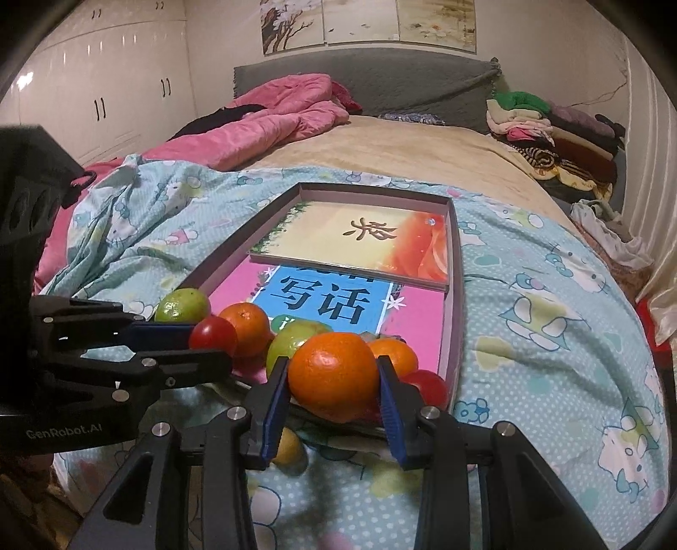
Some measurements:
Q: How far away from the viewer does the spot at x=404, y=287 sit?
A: approx. 8.9 inches
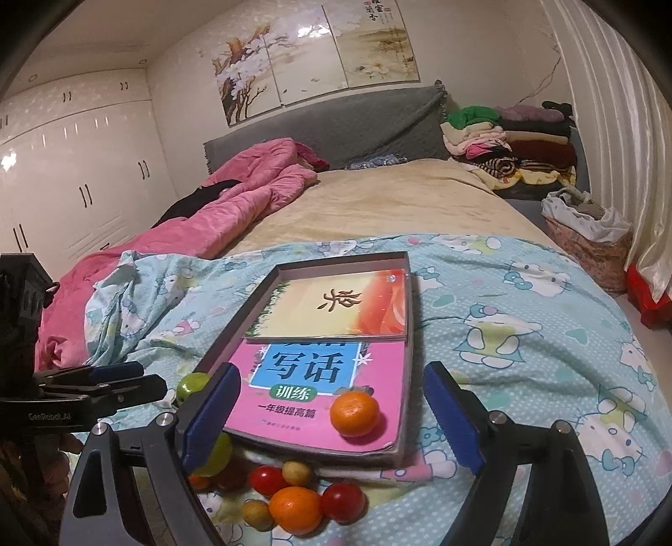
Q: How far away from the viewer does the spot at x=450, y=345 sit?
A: approx. 9.4 inches
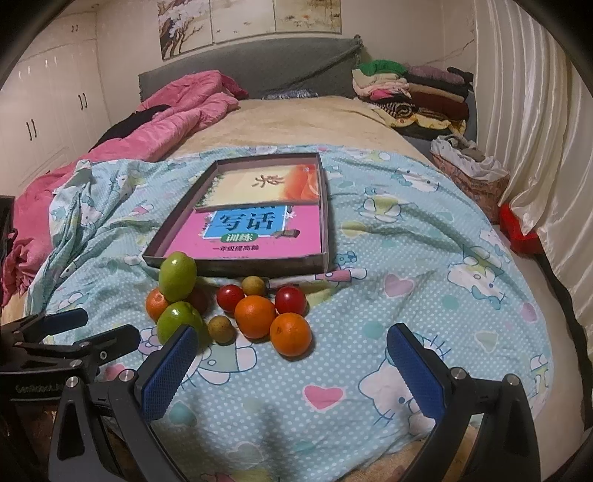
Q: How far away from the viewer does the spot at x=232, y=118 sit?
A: approx. 39.1 inches
